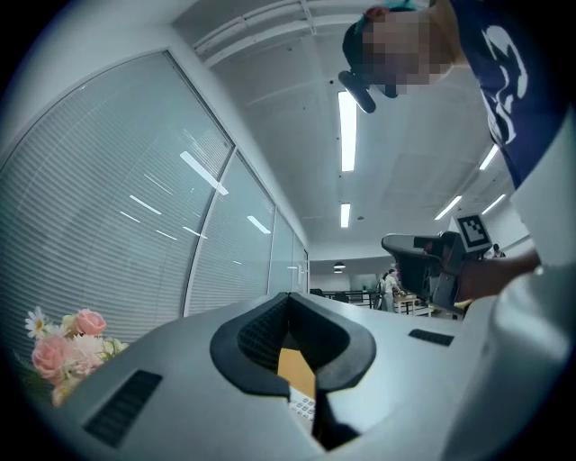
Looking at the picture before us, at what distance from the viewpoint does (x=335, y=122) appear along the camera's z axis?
1.995 m

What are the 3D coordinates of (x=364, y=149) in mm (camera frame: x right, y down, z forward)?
(1621, -1680, 2415)

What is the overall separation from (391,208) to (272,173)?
4403mm

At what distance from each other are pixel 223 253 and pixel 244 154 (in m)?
1.050

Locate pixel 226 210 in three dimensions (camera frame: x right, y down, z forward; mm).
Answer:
(-515, -153, 1089)

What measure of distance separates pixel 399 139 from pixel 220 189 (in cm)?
343.5

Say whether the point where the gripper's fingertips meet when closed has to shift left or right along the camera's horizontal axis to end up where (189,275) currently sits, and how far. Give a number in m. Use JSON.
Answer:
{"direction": "left", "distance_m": 0.604}

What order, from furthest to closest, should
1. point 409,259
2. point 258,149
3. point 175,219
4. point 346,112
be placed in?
point 258,149 → point 346,112 → point 175,219 → point 409,259

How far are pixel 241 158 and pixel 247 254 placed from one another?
1.023m

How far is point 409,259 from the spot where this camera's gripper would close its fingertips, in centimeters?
20.3

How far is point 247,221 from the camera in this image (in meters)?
1.398

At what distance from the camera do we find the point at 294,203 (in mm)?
3416

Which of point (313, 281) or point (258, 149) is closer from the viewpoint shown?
point (258, 149)

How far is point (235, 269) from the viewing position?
44.57 inches

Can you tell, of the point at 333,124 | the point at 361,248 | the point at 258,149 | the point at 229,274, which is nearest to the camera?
the point at 229,274

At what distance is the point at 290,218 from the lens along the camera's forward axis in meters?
2.929

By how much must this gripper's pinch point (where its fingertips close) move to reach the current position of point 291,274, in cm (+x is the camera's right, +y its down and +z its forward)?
(6.9, 87.7, 256.0)

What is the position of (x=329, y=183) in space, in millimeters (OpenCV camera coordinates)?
(1084, -1153, 3290)

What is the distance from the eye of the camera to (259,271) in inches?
60.25

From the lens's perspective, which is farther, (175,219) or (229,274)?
(229,274)

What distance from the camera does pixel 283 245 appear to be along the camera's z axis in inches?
95.53

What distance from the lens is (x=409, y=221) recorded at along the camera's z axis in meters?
4.022

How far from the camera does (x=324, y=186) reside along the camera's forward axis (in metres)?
3.395

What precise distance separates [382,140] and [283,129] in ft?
6.647

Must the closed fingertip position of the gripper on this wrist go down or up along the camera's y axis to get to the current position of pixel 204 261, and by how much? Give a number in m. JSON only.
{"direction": "down", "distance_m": 0.174}

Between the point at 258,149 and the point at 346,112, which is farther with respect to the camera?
the point at 258,149

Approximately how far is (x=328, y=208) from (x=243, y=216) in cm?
341.8
